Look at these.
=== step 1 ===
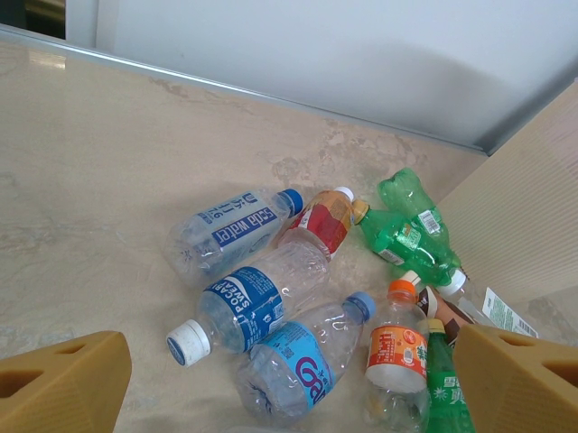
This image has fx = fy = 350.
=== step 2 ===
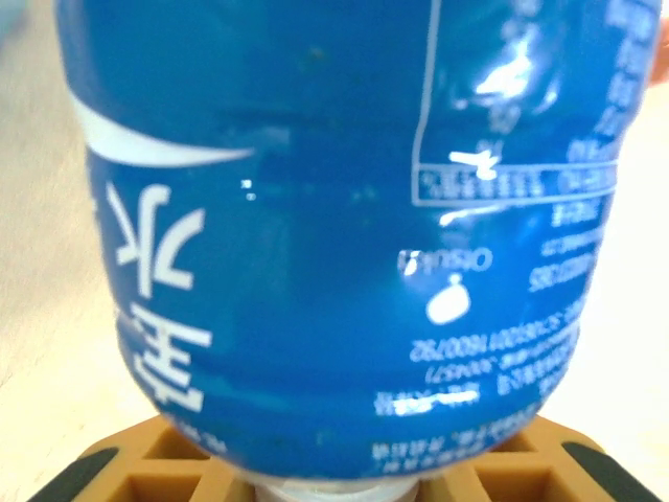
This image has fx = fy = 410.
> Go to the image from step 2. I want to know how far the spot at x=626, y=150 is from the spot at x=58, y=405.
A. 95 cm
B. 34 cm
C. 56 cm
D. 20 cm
B
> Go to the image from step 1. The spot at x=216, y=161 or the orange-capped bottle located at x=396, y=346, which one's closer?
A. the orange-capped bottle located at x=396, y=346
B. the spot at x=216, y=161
A
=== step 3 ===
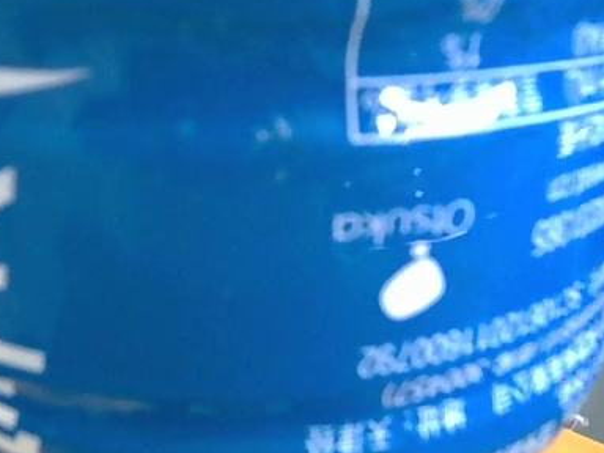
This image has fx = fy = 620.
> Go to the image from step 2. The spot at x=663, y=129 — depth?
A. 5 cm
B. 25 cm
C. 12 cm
B
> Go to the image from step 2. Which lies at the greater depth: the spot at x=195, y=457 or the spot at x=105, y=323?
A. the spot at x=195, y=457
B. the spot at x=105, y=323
B
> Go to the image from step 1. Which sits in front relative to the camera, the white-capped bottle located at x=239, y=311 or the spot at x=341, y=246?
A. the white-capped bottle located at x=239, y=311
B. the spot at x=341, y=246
A
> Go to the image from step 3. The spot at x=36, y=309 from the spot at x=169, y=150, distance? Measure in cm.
2 cm
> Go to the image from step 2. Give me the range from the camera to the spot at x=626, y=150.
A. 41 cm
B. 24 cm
B
